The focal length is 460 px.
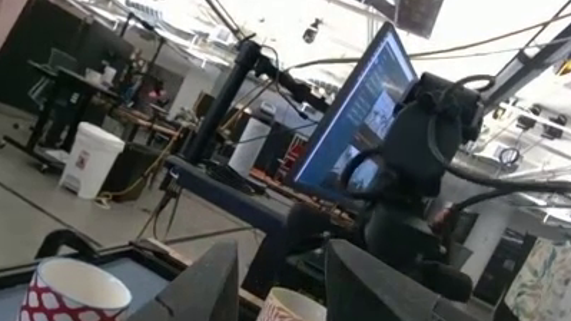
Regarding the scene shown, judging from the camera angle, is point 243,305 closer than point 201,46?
Yes

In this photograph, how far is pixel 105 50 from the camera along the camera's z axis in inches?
163.01

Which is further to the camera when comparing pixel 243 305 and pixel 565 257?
pixel 565 257

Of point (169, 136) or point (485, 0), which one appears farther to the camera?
point (169, 136)

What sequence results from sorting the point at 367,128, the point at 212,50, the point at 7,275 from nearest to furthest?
the point at 7,275
the point at 367,128
the point at 212,50

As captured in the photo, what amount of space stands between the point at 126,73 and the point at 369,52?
11.305 ft

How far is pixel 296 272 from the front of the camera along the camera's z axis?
1.085 m

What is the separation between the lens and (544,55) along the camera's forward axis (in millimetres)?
2668

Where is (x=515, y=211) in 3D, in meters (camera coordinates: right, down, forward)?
(2.095, 0.471, 4.432)

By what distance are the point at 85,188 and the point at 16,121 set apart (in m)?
1.492

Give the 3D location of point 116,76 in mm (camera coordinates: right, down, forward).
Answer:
(-1495, -739, 3990)

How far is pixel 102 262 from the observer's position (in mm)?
687

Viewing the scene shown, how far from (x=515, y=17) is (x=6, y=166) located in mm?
3930

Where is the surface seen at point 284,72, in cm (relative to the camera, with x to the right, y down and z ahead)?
(-0.8, -25.3, 135.5)

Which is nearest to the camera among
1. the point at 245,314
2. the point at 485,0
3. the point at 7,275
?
the point at 7,275

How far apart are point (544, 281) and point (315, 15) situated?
313.8cm

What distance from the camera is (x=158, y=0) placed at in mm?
4921

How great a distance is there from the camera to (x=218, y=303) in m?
0.072

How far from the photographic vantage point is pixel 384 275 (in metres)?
0.086

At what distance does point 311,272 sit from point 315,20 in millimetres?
4028

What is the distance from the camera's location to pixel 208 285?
0.255 ft

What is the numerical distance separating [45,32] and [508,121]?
431.6 centimetres

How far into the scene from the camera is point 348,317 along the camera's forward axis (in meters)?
0.089
